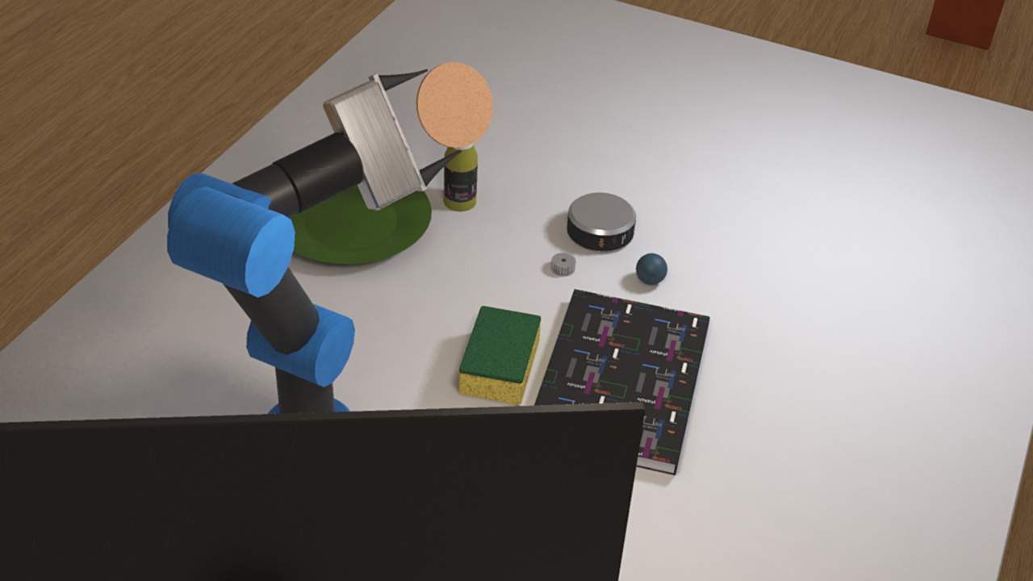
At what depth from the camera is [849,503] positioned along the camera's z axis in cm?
137.1

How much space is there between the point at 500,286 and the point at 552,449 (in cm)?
75.5

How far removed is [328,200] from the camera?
5.592ft

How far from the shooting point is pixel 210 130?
3.40 meters

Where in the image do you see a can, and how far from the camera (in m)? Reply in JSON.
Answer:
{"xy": [601, 222], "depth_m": 1.647}

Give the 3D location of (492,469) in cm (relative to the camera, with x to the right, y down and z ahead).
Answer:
(-1.5, 11.5, 86.1)

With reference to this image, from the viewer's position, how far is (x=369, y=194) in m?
1.38

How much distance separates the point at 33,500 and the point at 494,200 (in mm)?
960

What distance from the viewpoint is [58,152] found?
10.819ft

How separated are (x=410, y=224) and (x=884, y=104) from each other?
0.75 meters

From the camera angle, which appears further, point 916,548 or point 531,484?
point 916,548

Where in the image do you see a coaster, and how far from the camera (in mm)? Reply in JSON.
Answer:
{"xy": [454, 105], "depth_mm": 1426}

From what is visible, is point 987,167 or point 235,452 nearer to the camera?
point 235,452

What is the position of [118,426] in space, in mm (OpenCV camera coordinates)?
(-241, 82, 806)

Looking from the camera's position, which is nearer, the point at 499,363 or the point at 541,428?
the point at 541,428

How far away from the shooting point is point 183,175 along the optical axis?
128.03 inches

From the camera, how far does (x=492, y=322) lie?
149.4 cm

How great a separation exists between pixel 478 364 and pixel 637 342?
0.629ft

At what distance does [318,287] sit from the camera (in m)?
1.58
